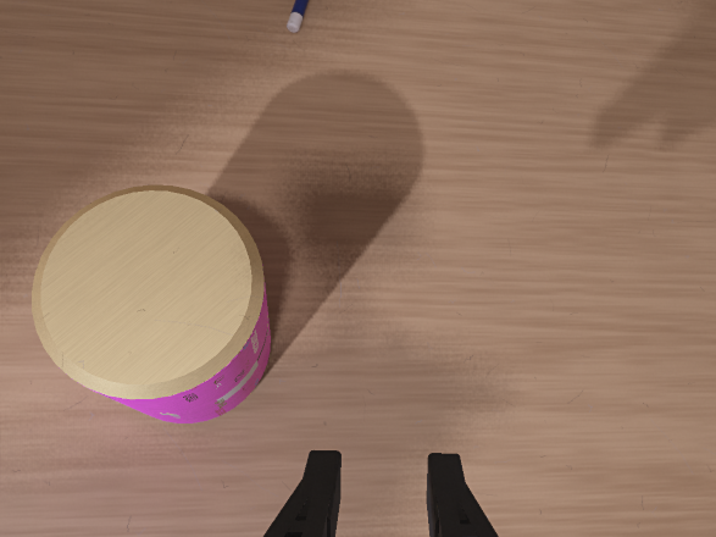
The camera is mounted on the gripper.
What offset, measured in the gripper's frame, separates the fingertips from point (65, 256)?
Left by 10.5 centimetres, up by 3.5 centimetres, forward by 7.7 centimetres.
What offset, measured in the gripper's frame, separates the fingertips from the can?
Left by 7.5 centimetres, up by 2.0 centimetres, forward by 7.4 centimetres.
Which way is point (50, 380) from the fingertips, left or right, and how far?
Left by 15.6 centimetres.
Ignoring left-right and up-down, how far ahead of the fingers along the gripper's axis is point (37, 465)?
Approx. 13.7 centimetres.
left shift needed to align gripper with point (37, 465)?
Yes.
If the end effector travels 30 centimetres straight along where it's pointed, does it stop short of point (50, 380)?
No.
